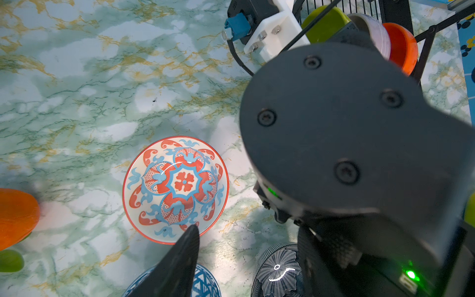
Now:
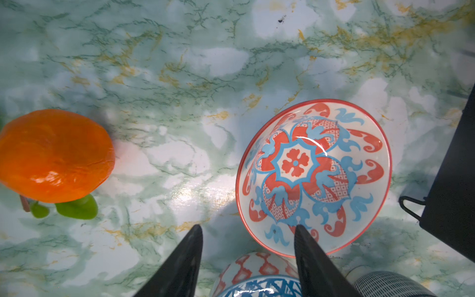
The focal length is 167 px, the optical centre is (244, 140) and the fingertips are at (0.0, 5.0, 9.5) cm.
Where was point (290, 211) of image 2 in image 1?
[185, 216]
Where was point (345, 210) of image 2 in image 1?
[215, 201]
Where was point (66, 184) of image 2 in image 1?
out of view
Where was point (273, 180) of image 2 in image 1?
[170, 198]
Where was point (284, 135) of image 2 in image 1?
[169, 165]
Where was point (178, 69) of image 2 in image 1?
[89, 143]
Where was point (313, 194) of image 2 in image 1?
[202, 200]
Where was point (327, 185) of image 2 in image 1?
[209, 190]
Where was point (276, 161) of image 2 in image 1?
[170, 184]
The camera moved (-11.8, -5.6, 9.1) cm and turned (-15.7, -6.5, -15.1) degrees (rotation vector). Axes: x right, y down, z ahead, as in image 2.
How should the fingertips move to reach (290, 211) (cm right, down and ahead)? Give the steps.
Match in image 1: (185, 216)
Lens distortion: small
With the camera's turn undone = (185, 216) rotated by (15.7, 6.5, 15.1) degrees = (199, 151)
Shift in x = 199 - 290 = -91 px
Pixels from centre = 199 - 244 = -45 px
Depth = (focal length * move right - pixels from centre * move ahead) / shift = (167 * (-11.8) - (-45) * 9.1) / (-91) = (-1970.6 - (-409.5)) / (-91) = -1561.1 / (-91) = 17.2 cm
Right of the camera ~ 4.7 cm
Down from the camera ~ 6.9 cm
From the fingertips = (right, down, depth) - fingertips = (4.7, 6.9, 17.2) - (0.0, 5.0, 9.5) = (4.7, 1.9, 7.7) cm
If I closed now, would that point be between the fingertips? no
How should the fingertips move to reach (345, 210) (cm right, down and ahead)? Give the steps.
Match in image 1: (215, 201)
Lens distortion: small
With the camera's turn undone = (215, 201) rotated by (15.7, 6.5, 15.1) degrees = (227, 146)
Shift in x = 227 - 345 = -118 px
Pixels from centre = 227 - 244 = -17 px
Depth = (focal length * move right - pixels from centre * move ahead) / shift = (167 * (-11.8) - (-17) * 9.1) / (-118) = (-1970.6 - (-154.7)) / (-118) = -1815.9 / (-118) = 15.4 cm
Right of the camera ~ 9.3 cm
Down from the camera ~ 6.1 cm
From the fingertips = (right, down, depth) - fingertips = (9.3, 6.1, 15.4) - (0.0, 5.0, 9.5) = (9.3, 1.1, 5.9) cm
If I closed now, would that point be between the fingertips? no
